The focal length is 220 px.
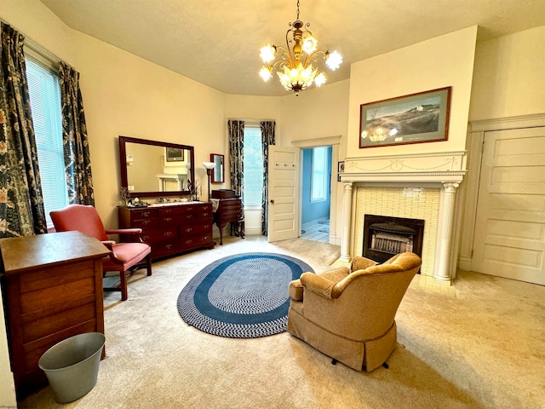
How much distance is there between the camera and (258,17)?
2.67 metres

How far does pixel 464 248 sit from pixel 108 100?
5858 millimetres

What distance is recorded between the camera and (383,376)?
1566mm

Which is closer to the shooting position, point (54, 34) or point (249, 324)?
point (249, 324)

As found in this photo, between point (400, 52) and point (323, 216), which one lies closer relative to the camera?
point (400, 52)

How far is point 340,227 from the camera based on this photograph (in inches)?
186

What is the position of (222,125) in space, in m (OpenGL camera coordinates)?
(-1.14, 1.81, -5.09)

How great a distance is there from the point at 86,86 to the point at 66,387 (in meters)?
3.54

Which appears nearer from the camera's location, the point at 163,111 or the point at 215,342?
the point at 215,342

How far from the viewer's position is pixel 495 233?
3182 millimetres

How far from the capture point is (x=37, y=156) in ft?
7.63

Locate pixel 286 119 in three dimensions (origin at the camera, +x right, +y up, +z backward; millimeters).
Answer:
(329, 1982, -5191)

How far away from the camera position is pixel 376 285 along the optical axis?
55.6 inches

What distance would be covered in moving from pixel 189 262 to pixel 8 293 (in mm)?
2431

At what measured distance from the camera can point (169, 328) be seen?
2059mm

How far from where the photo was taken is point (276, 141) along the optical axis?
17.4ft

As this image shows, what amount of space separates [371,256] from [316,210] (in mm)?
4006

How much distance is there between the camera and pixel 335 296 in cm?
153

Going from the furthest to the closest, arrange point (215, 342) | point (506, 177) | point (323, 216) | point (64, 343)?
1. point (323, 216)
2. point (506, 177)
3. point (215, 342)
4. point (64, 343)

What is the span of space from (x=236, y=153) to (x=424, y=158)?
3642 mm

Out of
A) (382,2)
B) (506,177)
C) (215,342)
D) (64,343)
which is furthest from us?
(506,177)

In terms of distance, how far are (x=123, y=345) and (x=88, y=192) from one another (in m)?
2.17

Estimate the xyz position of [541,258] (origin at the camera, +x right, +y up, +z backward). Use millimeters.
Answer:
(3533, -711, -2918)
